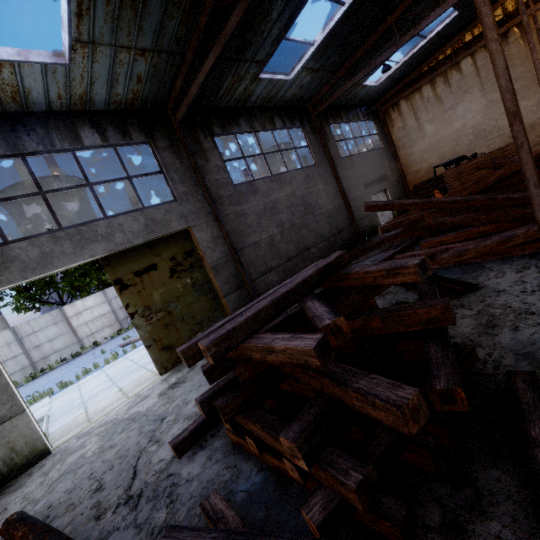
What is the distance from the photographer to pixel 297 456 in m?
2.37

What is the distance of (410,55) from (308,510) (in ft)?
64.2

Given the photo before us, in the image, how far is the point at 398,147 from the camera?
19.3 m

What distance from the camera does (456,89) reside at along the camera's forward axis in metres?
16.0

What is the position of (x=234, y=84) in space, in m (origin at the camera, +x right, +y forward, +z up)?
(-1.30, 9.80, 6.73)

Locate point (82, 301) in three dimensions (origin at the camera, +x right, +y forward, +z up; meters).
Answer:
(-14.54, 20.91, -2.45)

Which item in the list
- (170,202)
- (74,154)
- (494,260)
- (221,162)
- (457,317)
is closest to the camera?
(457,317)

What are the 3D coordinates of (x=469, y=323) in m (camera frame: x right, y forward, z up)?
(3.29, 4.45, -0.88)

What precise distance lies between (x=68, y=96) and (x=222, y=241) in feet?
18.7

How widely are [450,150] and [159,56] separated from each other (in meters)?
17.8

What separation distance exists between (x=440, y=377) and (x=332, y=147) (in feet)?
48.8

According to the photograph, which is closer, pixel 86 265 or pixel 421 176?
pixel 421 176

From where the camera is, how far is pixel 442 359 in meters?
2.62

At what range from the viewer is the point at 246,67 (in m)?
9.30

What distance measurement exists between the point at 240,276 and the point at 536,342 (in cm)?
800

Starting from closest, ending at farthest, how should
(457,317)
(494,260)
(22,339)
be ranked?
(457,317) < (494,260) < (22,339)

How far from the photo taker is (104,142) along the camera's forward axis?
7891mm

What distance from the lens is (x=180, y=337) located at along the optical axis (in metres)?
8.60

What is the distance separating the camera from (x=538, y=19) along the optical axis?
13008 mm

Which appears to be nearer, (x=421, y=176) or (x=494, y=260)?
(x=494, y=260)

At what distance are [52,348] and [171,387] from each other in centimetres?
1820

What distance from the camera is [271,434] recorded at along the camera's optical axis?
294 cm

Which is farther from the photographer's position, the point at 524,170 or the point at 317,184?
the point at 317,184
